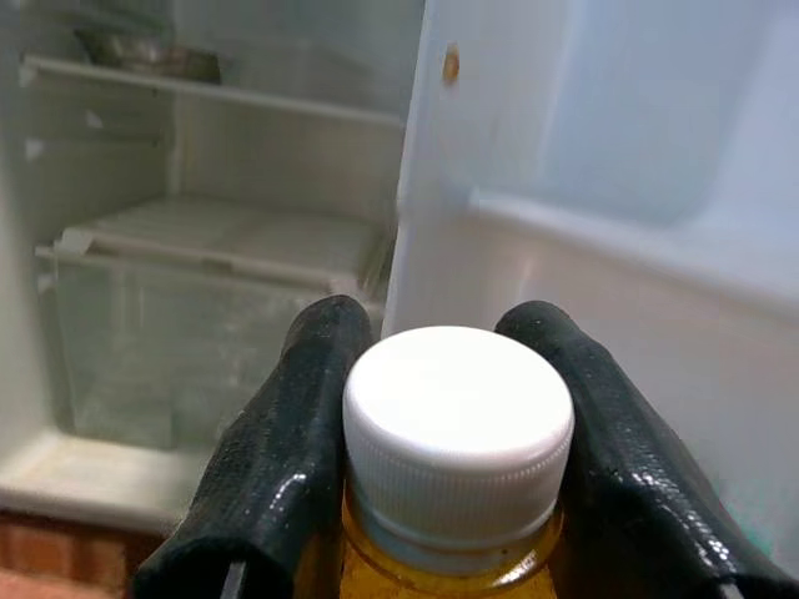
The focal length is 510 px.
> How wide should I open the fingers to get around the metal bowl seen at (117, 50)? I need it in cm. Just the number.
3.2
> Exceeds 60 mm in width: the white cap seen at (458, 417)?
No
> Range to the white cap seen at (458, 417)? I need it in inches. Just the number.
2.4
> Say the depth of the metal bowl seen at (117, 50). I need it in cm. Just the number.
47.1
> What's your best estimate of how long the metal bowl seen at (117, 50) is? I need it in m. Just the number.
0.133
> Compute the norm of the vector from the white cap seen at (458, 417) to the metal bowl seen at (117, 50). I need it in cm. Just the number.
54.7
